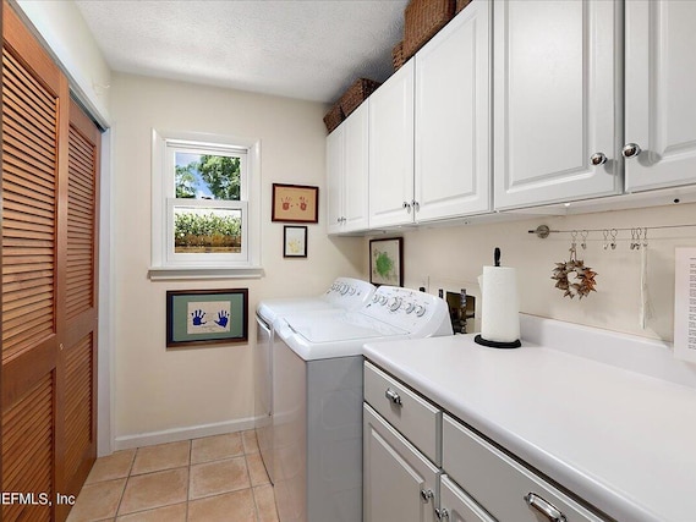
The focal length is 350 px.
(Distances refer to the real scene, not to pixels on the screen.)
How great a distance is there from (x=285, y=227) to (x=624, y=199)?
207cm

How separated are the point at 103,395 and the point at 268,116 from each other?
222 cm

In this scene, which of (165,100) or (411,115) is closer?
(411,115)

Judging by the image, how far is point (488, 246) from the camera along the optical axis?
1647mm

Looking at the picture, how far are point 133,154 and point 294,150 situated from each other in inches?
43.2

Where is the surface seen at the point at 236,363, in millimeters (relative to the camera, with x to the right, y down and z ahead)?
(-824, 755, 2497)

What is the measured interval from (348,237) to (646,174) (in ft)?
6.95

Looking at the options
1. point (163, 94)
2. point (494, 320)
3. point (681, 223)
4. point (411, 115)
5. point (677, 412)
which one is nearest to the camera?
point (677, 412)

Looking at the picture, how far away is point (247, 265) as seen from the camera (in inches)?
98.8

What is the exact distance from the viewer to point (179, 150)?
243 cm

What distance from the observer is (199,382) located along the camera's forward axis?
7.90 feet

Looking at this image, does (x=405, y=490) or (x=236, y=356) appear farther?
(x=236, y=356)

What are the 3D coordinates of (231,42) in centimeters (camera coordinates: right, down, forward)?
(-65, -121, 189)

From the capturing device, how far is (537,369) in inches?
42.6

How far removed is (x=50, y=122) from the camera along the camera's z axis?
53.7 inches

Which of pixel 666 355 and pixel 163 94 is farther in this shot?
pixel 163 94

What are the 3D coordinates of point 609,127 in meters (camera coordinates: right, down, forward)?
(0.62, -0.32, 0.85)

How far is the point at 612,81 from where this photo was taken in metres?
0.84

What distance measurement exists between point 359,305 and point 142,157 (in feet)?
5.73

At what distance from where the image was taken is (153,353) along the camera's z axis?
90.6 inches

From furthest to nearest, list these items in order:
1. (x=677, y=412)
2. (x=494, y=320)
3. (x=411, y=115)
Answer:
1. (x=411, y=115)
2. (x=494, y=320)
3. (x=677, y=412)

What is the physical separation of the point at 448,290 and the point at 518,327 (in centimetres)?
58

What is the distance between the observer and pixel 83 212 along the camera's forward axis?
1866 mm
